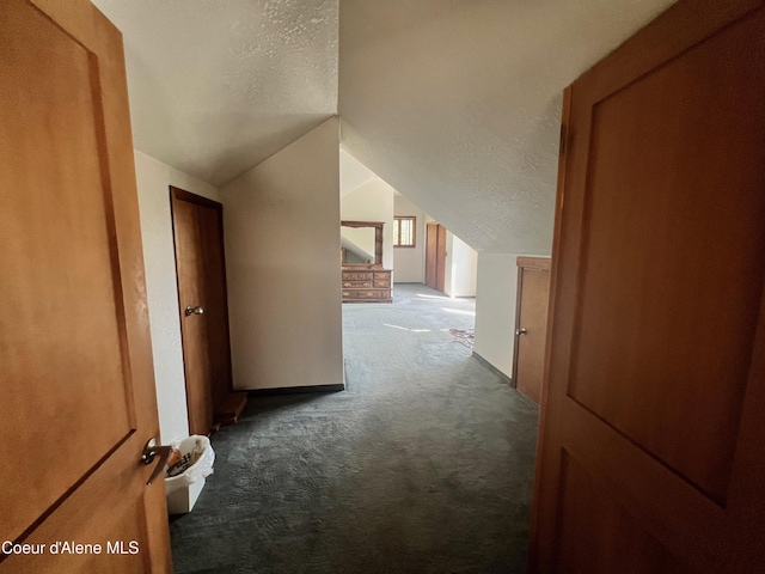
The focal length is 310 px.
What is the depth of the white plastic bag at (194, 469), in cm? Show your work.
Edge pixels: (207, 437), (166, 493)
True size ~ 36.9 cm
Size in the image = sqrt((207 - 166)**2 + (493 - 437)**2) = 69 px
Distance = focal length * true size / size in the image = 310 * 36.9 / 69 = 165.8 cm
